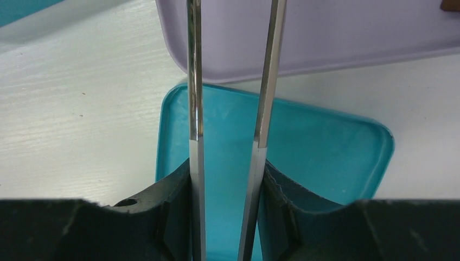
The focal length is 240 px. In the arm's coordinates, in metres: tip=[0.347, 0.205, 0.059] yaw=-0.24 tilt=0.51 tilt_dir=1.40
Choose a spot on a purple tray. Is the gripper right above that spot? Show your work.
Purple tray: pixel (350, 32)
Where the gripper would land: (229, 130)
Error right in the image ≈ 0.084 m
Error up in the image ≈ 0.075 m
Image right, in the arm's axes = (cos(yaw), sin(yaw)) = (cos(-0.24), sin(-0.24)) = (0.971, -0.238)
Image up, in the arm's axes = (-sin(yaw), cos(yaw)) = (0.238, 0.971)
Move = error right · image right + error up · image up = 0.084 · (0.971, -0.238) + 0.075 · (0.238, 0.971) = (0.099, 0.053) m
Target = tip + move = (0.347, 0.205) + (0.099, 0.053) = (0.446, 0.258) m
Distance to move = √(0.099² + 0.053²) = 0.112 m
Lined up (within 0.02 m)? 0.112 ≥ 0.02, so no
